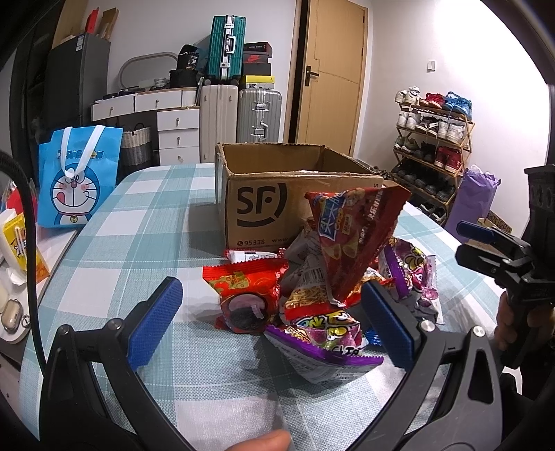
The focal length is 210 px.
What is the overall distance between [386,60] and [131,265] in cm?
343.2

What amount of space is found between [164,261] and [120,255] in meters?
0.091

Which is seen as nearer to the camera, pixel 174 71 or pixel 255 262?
pixel 255 262

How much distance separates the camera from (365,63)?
2.361 m

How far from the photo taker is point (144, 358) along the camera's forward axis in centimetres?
6.0

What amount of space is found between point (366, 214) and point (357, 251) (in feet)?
0.100

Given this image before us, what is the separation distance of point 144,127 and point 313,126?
2.176 metres

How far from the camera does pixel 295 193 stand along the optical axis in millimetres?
292

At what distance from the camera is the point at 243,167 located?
0.460 m

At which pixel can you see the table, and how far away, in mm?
(138, 215), 406 mm

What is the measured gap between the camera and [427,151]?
167.9 cm

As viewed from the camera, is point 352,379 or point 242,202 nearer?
point 352,379

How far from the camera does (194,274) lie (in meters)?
0.285

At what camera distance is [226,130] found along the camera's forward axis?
7.027ft

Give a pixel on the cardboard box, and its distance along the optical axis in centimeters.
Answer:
[277, 194], 28.5 centimeters

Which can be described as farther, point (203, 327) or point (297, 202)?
point (297, 202)

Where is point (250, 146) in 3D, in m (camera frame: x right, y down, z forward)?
(-0.045, -0.153, 0.442)

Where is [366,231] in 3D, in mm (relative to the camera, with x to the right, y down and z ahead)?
(74, 10, 156)

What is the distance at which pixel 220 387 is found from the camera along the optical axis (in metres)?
0.159
